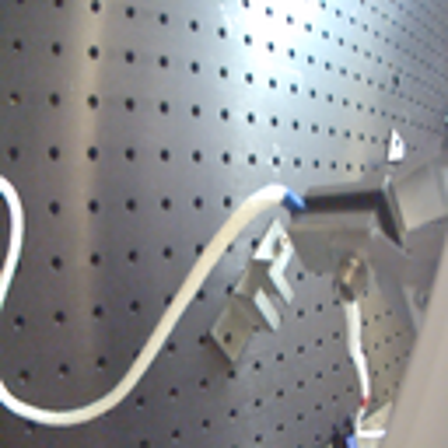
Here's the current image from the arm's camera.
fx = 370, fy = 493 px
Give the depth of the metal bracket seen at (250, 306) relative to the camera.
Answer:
26.5cm or so.
